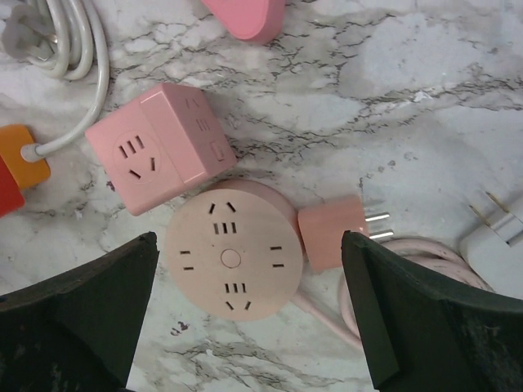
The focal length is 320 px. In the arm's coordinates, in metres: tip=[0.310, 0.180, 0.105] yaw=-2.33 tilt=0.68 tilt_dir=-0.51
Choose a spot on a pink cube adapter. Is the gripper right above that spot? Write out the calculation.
Pink cube adapter: pixel (162, 144)
Spot straight below the gripper: (273, 208)
Error right in the picture ≈ -0.057 m
Error up in the picture ≈ 0.043 m
Picture right, in the arm's axes = (cos(yaw), sin(yaw)) = (cos(-2.33), sin(-2.33)) = (-0.688, -0.725)
Picture up, in the arm's axes = (-sin(yaw), cos(yaw)) = (0.725, -0.688)
Move = error right × picture right + error up × picture up = -0.057 × (-0.688, -0.725) + 0.043 × (0.725, -0.688) = (0.070, 0.012) m
Goal = tip + move = (0.310, 0.180) + (0.070, 0.012) = (0.380, 0.192) m
Length of the move = √(0.070² + 0.012²) = 0.071 m
Lined up (within 0.02 m)? 0.071 ≥ 0.02, so no
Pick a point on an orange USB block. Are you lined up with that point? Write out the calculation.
Orange USB block: pixel (28, 175)
Spot straight below the gripper: (273, 208)
Error right in the picture ≈ -0.198 m
Error up in the picture ≈ 0.018 m
Picture right, in the arm's axes = (cos(yaw), sin(yaw)) = (cos(-2.33), sin(-2.33)) = (-0.688, -0.725)
Picture up, in the arm's axes = (-sin(yaw), cos(yaw)) = (0.725, -0.688)
Move = error right × picture right + error up × picture up = -0.198 × (-0.688, -0.725) + 0.018 × (0.725, -0.688) = (0.149, 0.131) m
Goal = tip + move = (0.310, 0.180) + (0.149, 0.131) = (0.459, 0.311) m
Length of the move = √(0.149² + 0.131²) = 0.198 m
Lined up (within 0.02 m)? 0.198 ≥ 0.02, so no
